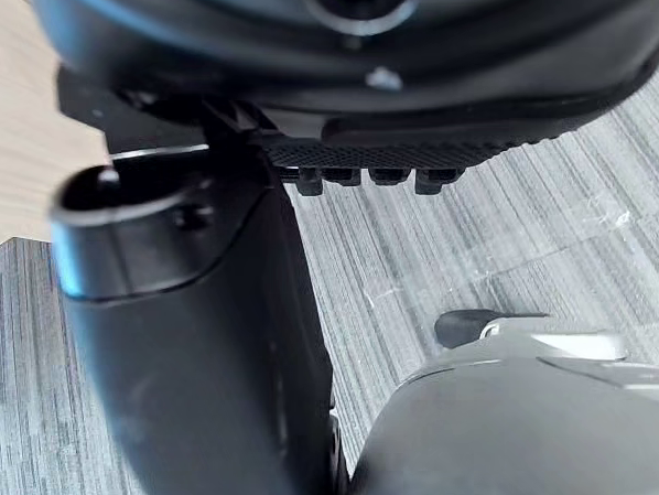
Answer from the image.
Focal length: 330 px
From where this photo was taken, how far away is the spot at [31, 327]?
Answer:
943 millimeters
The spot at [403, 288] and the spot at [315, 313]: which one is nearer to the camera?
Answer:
the spot at [315, 313]
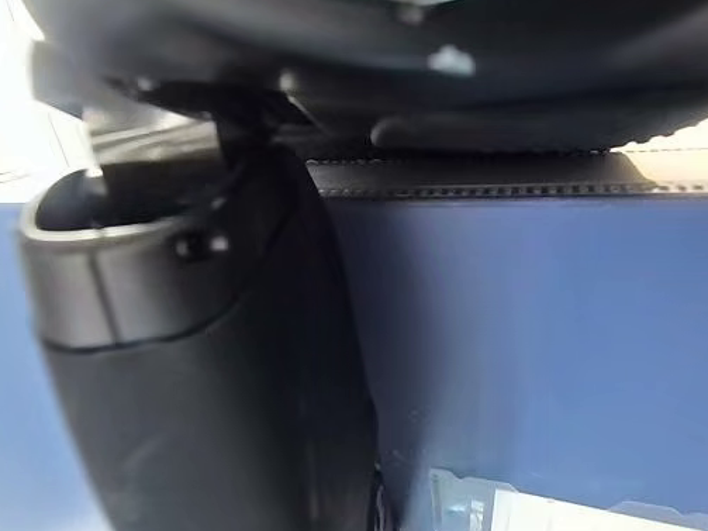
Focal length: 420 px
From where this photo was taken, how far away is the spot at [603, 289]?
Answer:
72 millimeters
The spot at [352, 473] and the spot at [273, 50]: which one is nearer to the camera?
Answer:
the spot at [273, 50]
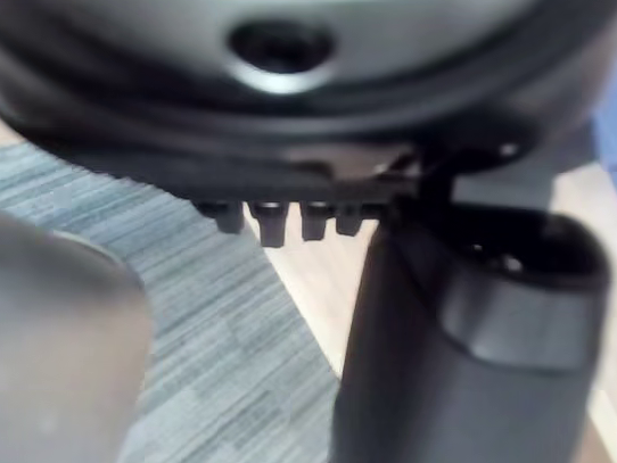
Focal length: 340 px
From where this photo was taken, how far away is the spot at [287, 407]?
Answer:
578 millimeters
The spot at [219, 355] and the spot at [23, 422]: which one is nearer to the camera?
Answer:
the spot at [23, 422]
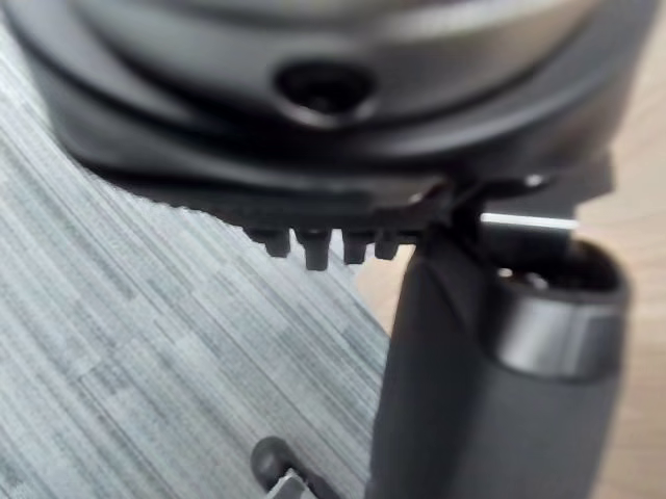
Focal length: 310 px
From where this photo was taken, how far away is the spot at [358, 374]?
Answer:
529 millimeters
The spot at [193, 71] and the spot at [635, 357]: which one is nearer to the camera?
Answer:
the spot at [193, 71]
